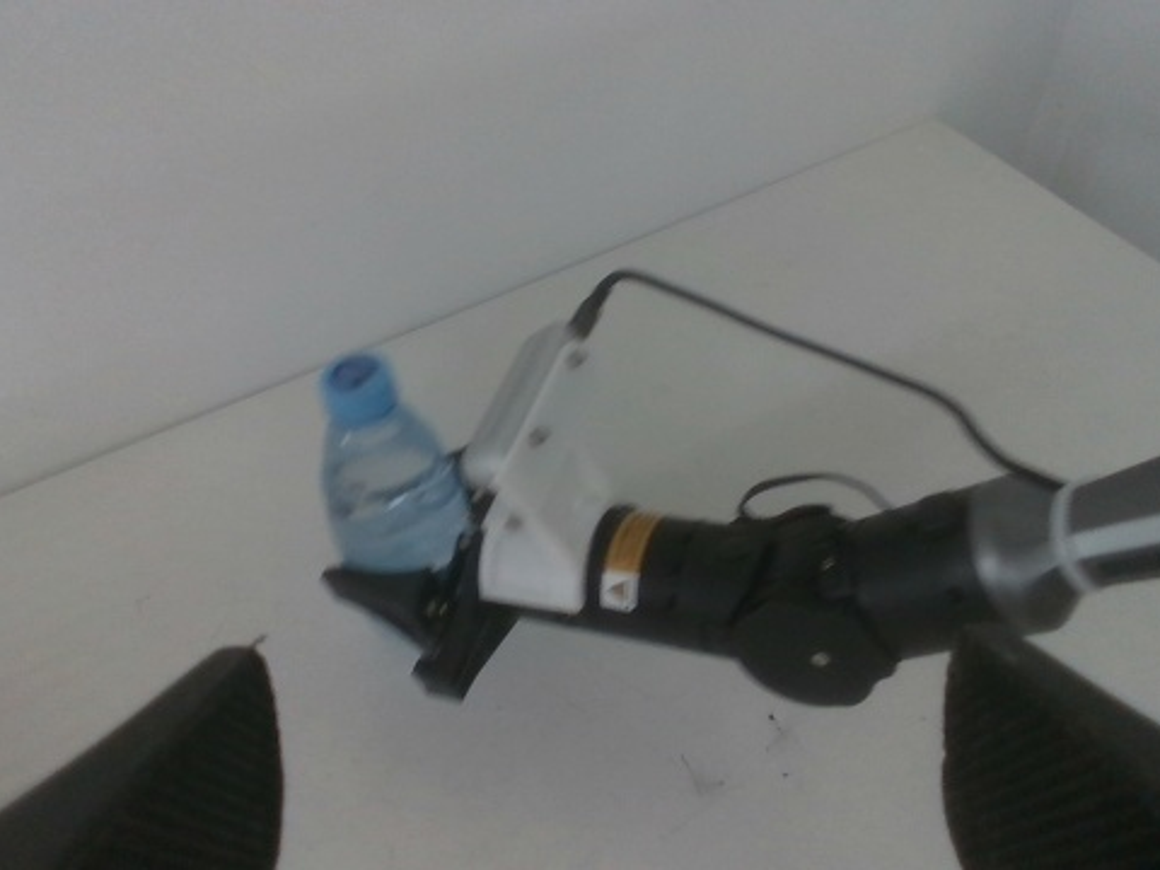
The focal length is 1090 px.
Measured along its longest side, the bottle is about 10cm.
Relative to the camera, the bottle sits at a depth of 46cm.
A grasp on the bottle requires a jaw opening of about 5cm.
